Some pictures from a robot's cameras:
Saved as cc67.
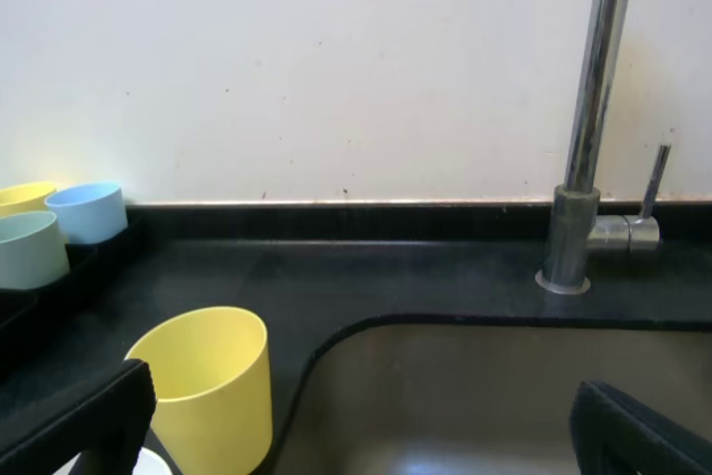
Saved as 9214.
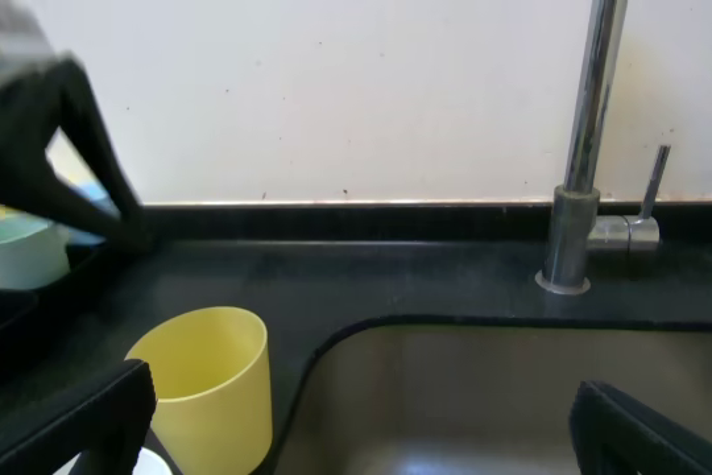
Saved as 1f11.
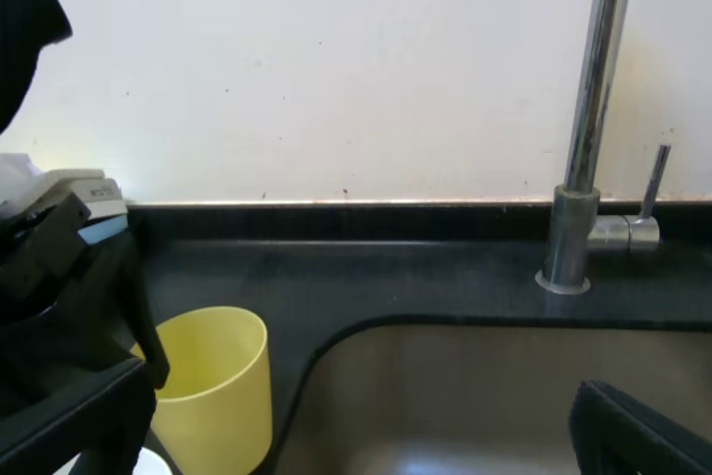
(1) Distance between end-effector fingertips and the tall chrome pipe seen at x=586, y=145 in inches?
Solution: 13
